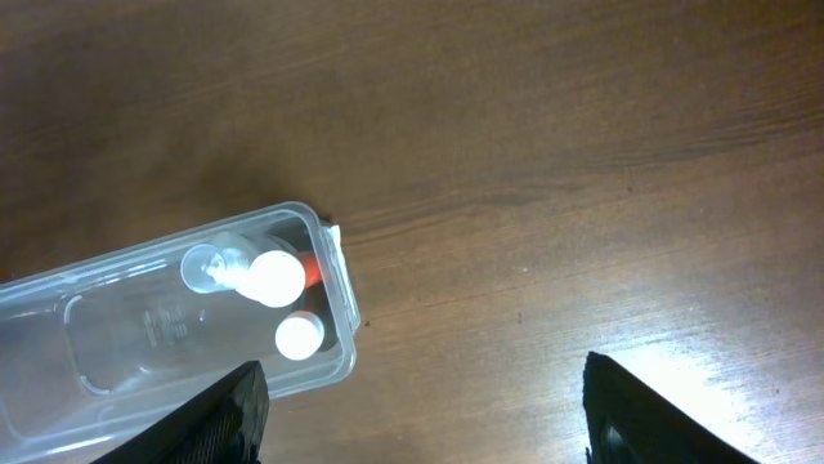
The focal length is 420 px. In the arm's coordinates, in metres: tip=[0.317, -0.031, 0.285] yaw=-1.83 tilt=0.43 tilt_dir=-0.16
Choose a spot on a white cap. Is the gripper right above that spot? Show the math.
White cap: pixel (299, 334)
Spot straight below the gripper: (425, 268)
Gap right in the picture ≈ -0.083 m
Gap up in the picture ≈ -0.035 m
Picture right, in the arm's axes = (cos(yaw), sin(yaw)) = (cos(-1.83), sin(-1.83)) = (-0.256, -0.967)
Picture up, in the arm's axes = (-sin(yaw), cos(yaw)) = (0.967, -0.256)
Move = gap right × picture right + gap up × picture up = -0.083 × (-0.256, -0.967) + (-0.035) × (0.967, -0.256) = (-0.013, 0.089) m
Target = tip + move = (0.317, -0.031) + (-0.013, 0.089) = (0.304, 0.058) m
Distance to move = √((-0.013)² + 0.089²) = 0.090 m
Lined up (within 0.02 m)? 0.090 ≥ 0.02, so no
